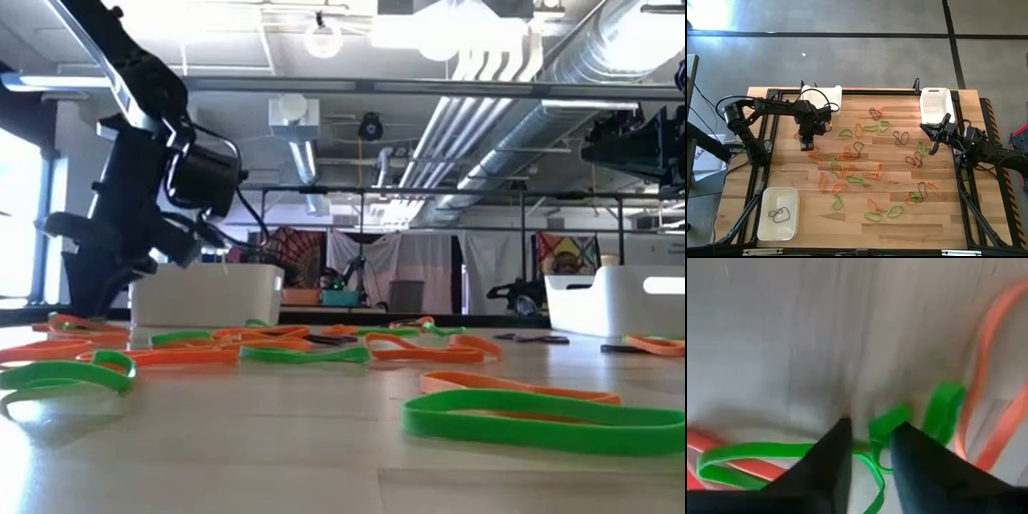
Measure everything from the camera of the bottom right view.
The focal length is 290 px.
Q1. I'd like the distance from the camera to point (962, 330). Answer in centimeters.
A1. Roughly 9.4 cm.

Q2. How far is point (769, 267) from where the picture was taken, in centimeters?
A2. It's 7.7 cm away.

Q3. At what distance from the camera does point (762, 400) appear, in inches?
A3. I'd say 3.9 in.

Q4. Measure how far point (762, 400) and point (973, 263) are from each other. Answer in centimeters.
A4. 8.0 cm or so.

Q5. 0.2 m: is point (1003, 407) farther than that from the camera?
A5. No.

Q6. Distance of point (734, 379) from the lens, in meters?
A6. Approximately 0.094 m.

